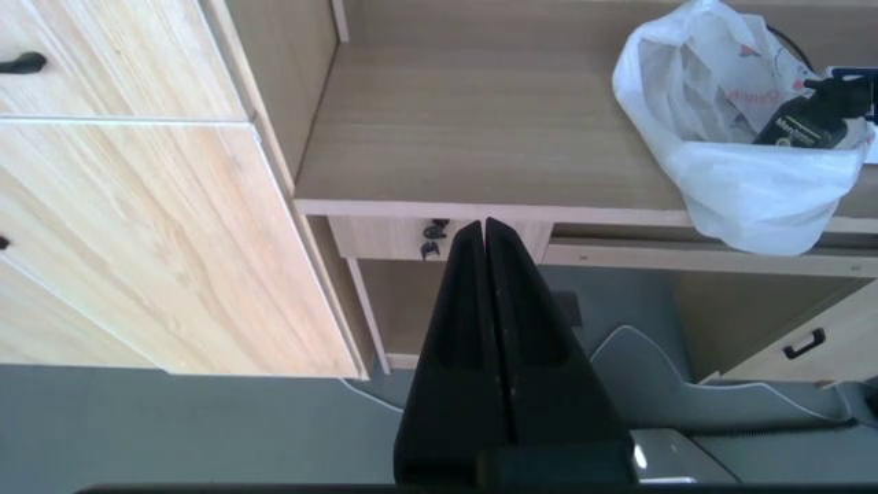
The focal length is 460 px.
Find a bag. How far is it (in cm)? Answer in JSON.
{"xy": [708, 74], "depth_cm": 61.1}
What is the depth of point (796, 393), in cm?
107.3
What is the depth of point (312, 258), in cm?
62.3
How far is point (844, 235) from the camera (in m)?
0.585
